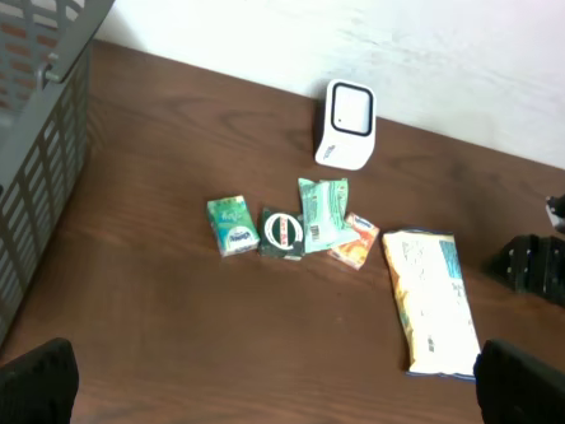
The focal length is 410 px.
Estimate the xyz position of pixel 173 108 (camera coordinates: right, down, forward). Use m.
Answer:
(-0.172, -0.162, 0.648)

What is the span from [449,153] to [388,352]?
43.0cm

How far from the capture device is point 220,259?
55.2 centimetres

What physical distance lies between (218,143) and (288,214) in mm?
164

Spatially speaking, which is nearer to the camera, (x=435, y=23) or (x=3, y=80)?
(x=3, y=80)

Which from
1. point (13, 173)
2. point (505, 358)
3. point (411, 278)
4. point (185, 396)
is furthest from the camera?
point (411, 278)

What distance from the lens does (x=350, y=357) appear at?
21.45 inches

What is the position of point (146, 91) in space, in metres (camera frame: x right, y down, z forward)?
(-0.214, -0.191, 0.647)

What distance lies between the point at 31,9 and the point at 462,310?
0.66 meters

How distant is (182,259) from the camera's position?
53.5 cm

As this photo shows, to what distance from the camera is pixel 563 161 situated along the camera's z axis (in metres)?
0.89

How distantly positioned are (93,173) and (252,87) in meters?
0.32

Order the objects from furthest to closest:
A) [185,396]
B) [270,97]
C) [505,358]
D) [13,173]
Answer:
[270,97] → [185,396] → [13,173] → [505,358]

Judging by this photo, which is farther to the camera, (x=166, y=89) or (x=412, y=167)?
(x=412, y=167)

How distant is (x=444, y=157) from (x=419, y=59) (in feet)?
0.67

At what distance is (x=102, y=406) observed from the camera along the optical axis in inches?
16.89

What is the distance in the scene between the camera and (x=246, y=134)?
67.0 cm

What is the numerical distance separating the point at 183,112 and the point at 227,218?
0.687ft

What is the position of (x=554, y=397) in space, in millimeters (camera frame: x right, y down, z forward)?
(45, 31, 68)

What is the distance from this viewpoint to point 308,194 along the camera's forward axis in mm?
616

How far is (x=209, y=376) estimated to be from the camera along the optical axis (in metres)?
0.48

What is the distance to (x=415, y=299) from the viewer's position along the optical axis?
1.967 feet
